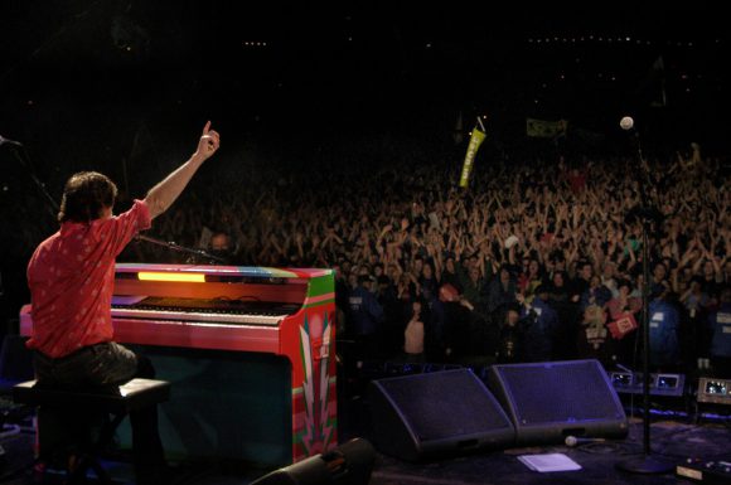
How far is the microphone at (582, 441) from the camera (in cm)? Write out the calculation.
Edges: (563, 441), (605, 441)
Real span parallel to the image plane ≈ 25.2 cm
Span in pixels = 605 − 563 = 42 px
Focal length ≈ 720 px
Distance = focal length × real span ÷ span in pixels = 720 × 25.2 ÷ 42 = 432.0 cm
